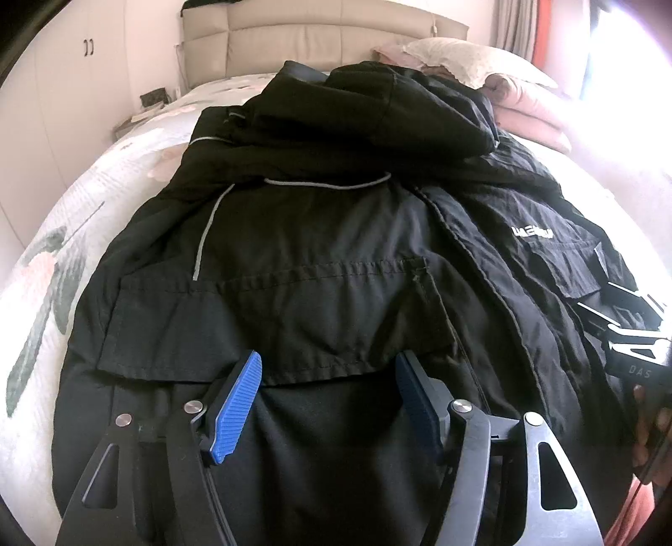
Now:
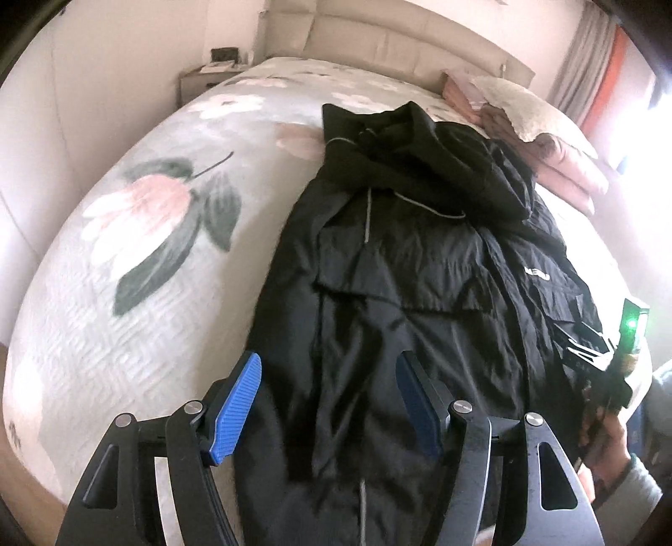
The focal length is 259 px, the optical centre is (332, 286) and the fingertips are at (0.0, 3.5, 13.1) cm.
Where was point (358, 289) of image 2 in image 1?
[164, 370]
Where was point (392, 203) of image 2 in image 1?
[247, 197]
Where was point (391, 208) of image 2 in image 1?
[244, 207]
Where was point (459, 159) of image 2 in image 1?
[338, 89]
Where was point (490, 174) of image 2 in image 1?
[394, 89]
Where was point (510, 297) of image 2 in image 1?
[495, 292]
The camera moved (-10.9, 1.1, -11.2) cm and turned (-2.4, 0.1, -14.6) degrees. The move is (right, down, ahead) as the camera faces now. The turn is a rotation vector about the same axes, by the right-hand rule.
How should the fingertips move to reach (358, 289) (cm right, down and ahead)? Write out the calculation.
Same point in image 1: (164, 370)
Lens distortion: too large to triangulate
Depth ≈ 21.0 cm
Right of the camera = (x − centre x) × depth ÷ focal length = (358 − 332) × 21.0 ÷ 259 = 2.1 cm
Down from the camera = (y − centre y) × depth ÷ focal length = (289 − 286) × 21.0 ÷ 259 = 0.2 cm
Offset = (right, down, depth) − fingertips = (2.1, 0.2, 21.0) − (0.0, 3.5, 13.1) = (2.1, -3.3, 7.9) cm
If I closed now, would that point be between the fingertips? no
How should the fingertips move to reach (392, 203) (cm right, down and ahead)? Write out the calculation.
Same point in image 1: (247, 197)
Lens distortion: small
Corrected for the turn = (247, 197) rotated by (2.4, -0.1, 14.6) degrees = (272, 166)
Shift in x = 272 − 392 = -120 px
Pixels from centre = 272 − 332 = -60 px
Depth = (focal length × move right − pixels from centre × move ahead) ÷ shift = (259 × (-10.9) − (-60) × (-11.2)) ÷ (-120) = (-2823.1 − 672) ÷ (-120) = -3495.1 ÷ (-120) = 29.1 cm
Right of the camera ≈ 7.1 cm
Down from the camera ≈ -9.9 cm
Offset = (right, down, depth) − fingertips = (7.1, -9.9, 29.1) − (0.0, 3.5, 13.1) = (7.1, -13.4, 16.0) cm
If I closed now, would that point be between the fingertips? no
